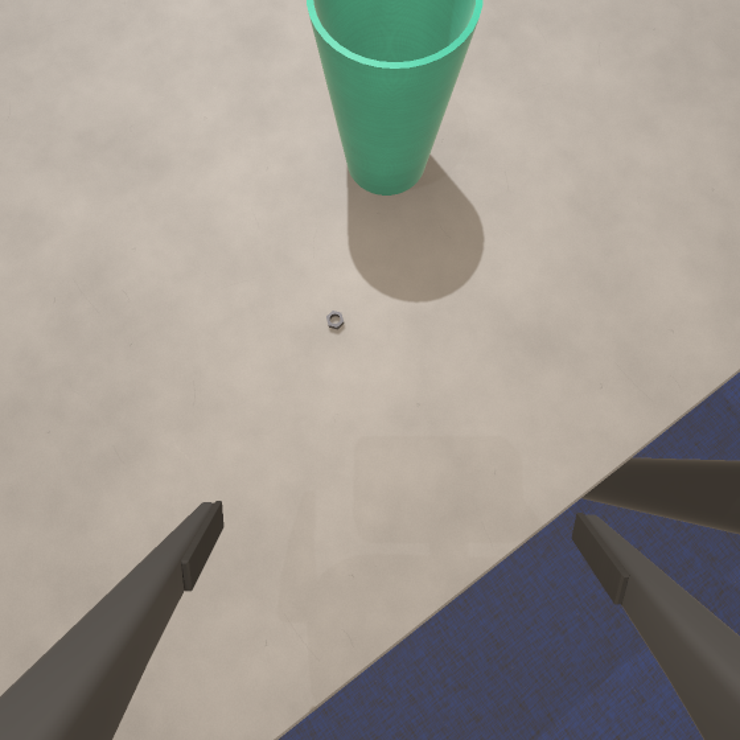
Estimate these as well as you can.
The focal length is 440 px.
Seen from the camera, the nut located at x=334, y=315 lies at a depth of 27 centimetres.
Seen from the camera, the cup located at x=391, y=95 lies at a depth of 19 centimetres.
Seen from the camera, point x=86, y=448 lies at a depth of 26 centimetres.
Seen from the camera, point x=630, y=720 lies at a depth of 88 centimetres.
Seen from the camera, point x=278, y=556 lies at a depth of 24 centimetres.
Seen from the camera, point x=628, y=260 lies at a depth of 28 centimetres.
